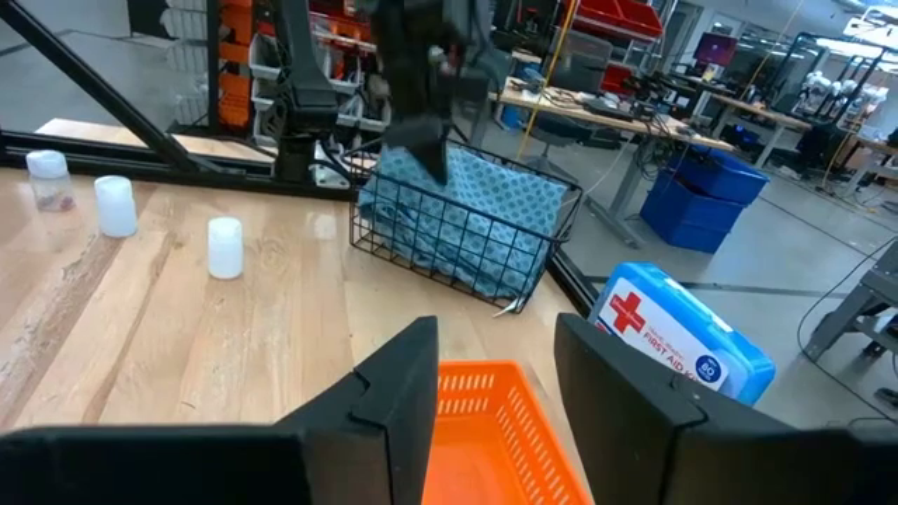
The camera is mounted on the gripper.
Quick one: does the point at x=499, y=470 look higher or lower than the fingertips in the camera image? lower
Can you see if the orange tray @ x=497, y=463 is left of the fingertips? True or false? false
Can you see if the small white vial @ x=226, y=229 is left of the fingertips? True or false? true
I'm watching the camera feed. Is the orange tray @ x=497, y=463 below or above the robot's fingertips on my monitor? below
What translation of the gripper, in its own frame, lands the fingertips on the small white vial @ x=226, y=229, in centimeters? left 24.2, down 8.2 and forward 34.8
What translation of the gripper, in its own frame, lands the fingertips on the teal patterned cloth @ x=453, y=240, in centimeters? left 0.8, down 11.9 and forward 42.2
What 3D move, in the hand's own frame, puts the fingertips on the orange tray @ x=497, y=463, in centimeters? right 2.7, down 23.3 and forward 19.0
